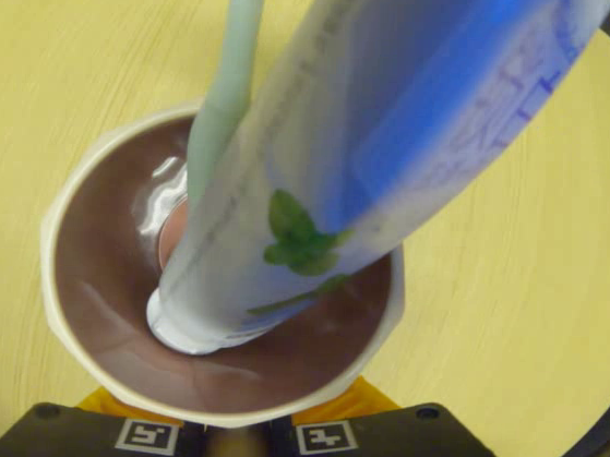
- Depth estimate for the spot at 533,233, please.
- 219 mm.
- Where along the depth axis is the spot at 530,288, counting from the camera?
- 215 mm.
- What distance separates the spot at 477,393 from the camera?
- 201 mm.
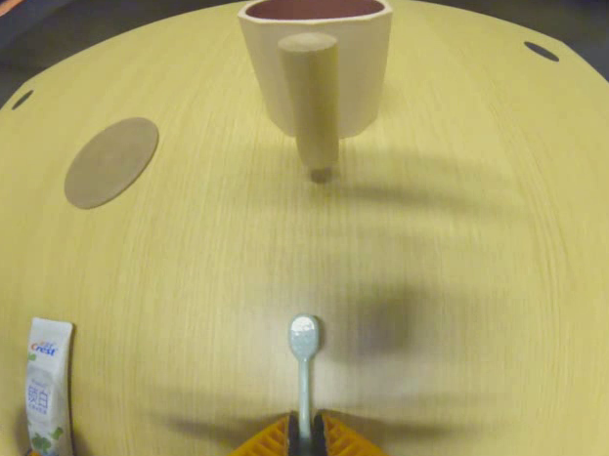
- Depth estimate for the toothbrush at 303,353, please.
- 130 mm.
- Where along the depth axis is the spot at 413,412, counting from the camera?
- 116 mm.
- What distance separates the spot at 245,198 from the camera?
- 178 mm.
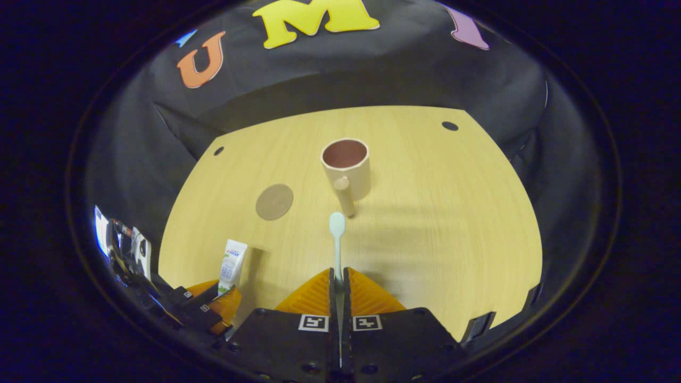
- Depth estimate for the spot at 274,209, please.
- 327 mm.
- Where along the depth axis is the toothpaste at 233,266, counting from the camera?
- 202 mm.
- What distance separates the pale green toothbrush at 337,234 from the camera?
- 151 mm.
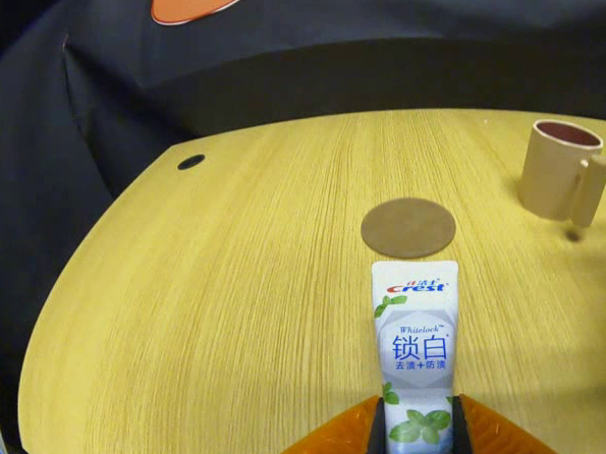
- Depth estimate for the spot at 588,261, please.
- 186 mm.
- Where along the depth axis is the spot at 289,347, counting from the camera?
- 205 mm.
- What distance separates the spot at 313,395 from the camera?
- 172 mm.
